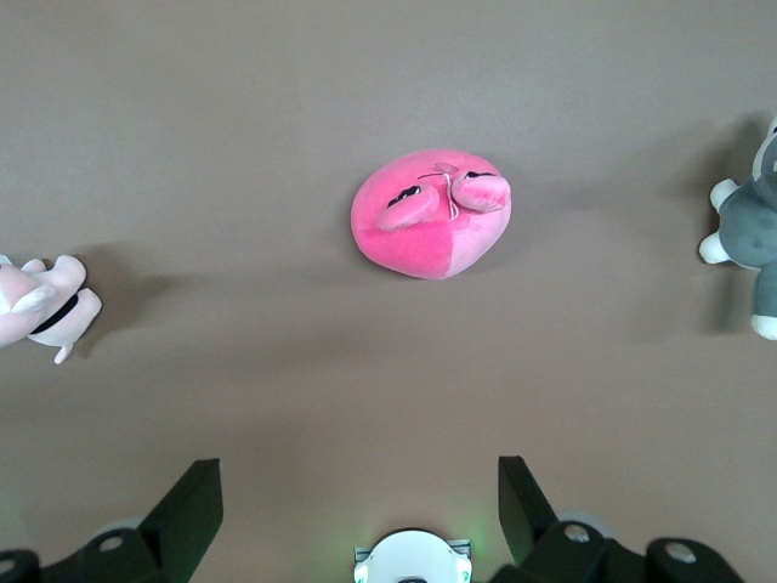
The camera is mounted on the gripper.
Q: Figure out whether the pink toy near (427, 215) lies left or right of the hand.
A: Right.
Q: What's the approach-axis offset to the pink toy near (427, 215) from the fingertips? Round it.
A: 0.31 m.
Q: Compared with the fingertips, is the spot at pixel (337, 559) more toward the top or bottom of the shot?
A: Bottom.
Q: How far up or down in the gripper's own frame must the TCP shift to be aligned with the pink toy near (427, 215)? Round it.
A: Up: 0.10 m.
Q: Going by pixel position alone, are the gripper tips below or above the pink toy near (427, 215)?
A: Below.
